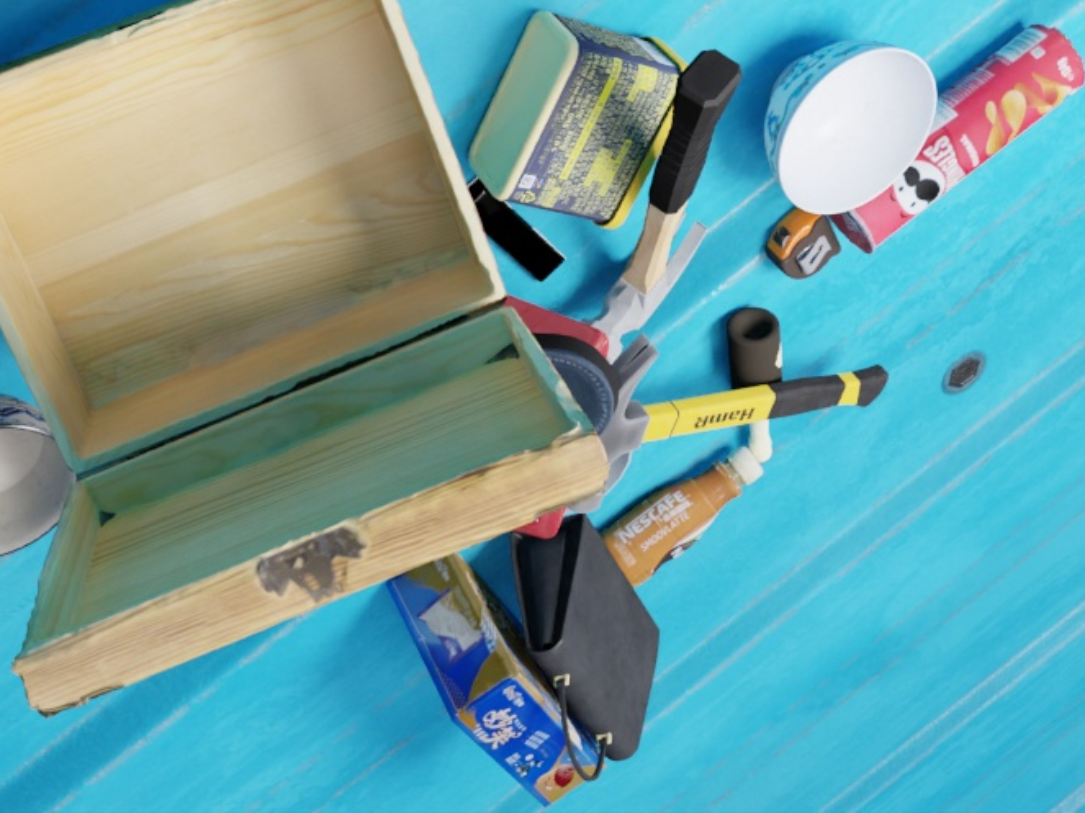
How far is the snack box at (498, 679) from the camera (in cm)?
131.2
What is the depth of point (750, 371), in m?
1.327
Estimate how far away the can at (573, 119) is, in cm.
106.2
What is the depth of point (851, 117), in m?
1.132
